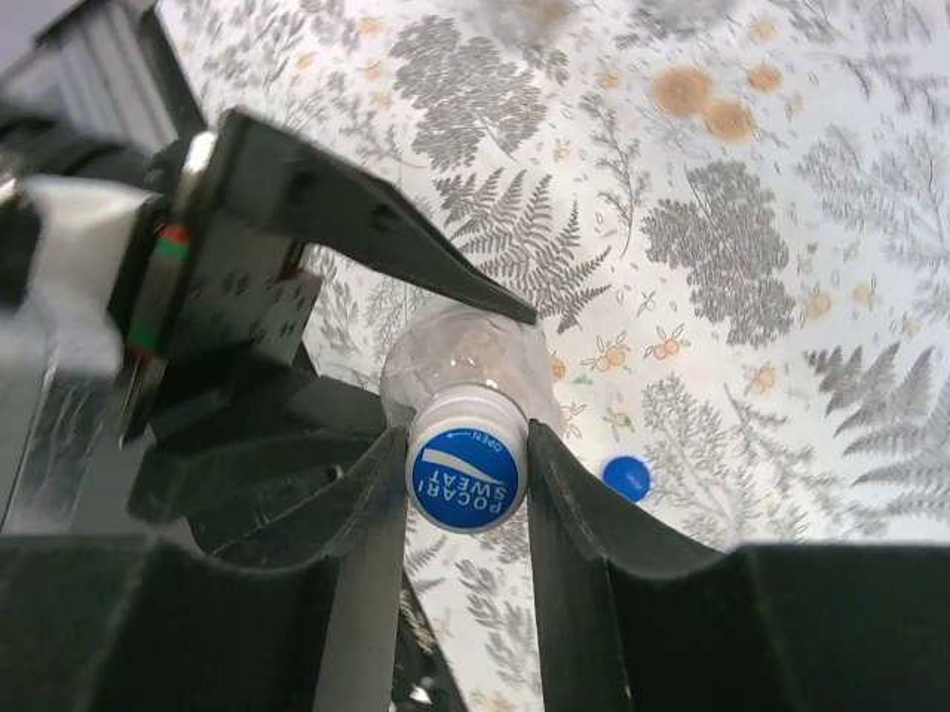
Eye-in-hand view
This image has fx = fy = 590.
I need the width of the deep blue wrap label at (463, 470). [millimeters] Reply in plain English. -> The deep blue wrap label at (463, 470) is approximately 23 mm in width.
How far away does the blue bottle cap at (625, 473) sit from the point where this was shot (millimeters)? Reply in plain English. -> Looking through the camera, the blue bottle cap at (625, 473) is about 365 mm away.
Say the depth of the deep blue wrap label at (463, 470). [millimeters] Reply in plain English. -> The distance from the camera to the deep blue wrap label at (463, 470) is 129 mm.
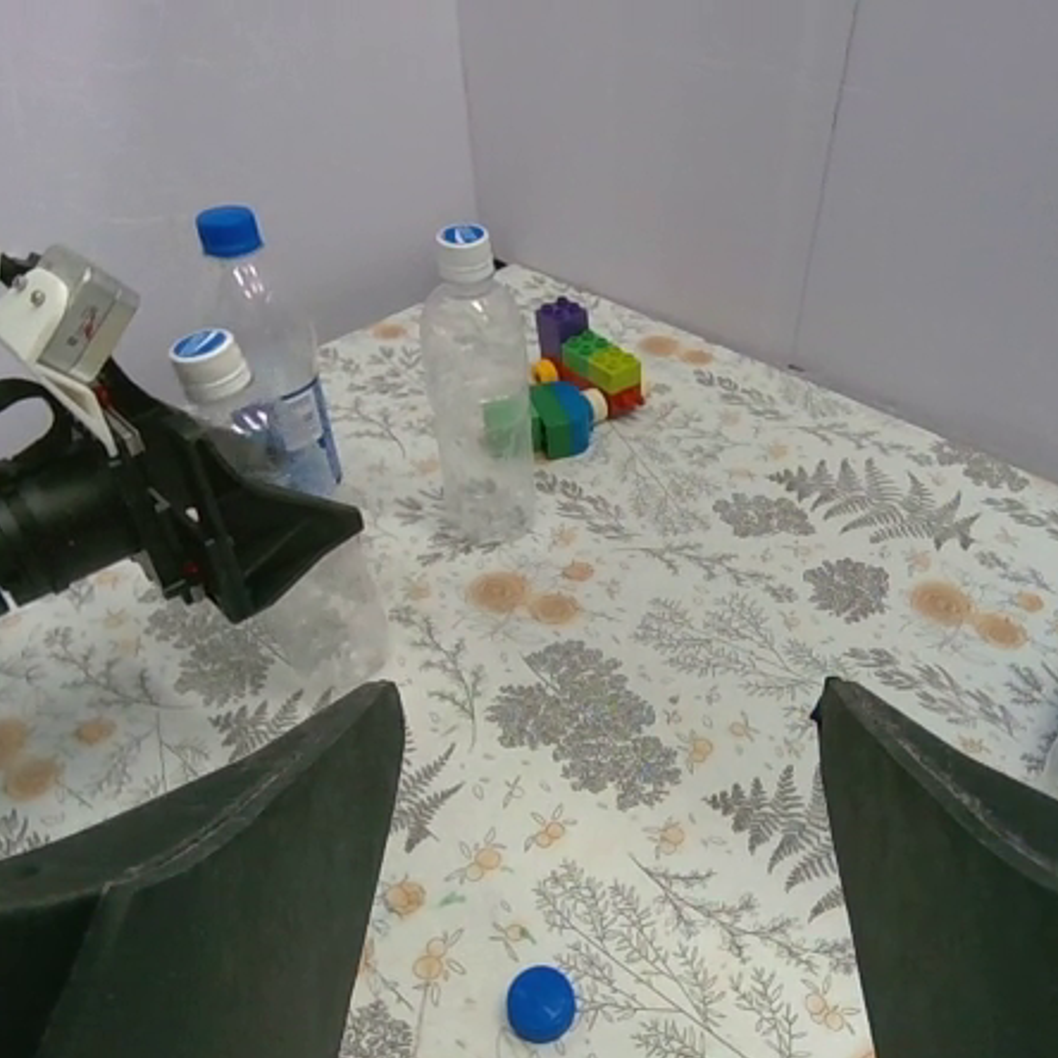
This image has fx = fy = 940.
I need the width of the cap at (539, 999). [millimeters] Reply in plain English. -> The cap at (539, 999) is approximately 29 mm in width.
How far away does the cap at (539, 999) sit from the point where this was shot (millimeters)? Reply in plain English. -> Looking through the camera, the cap at (539, 999) is about 402 mm away.
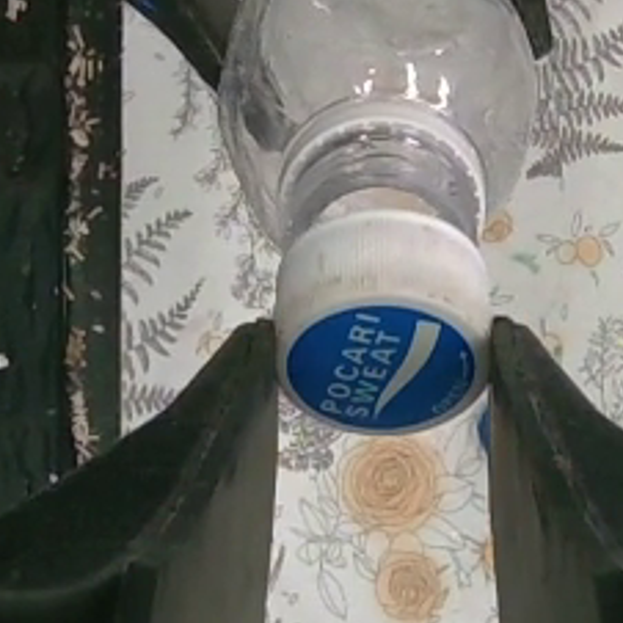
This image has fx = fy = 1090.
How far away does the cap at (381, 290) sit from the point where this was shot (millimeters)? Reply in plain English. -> Looking through the camera, the cap at (381, 290) is about 136 mm away.
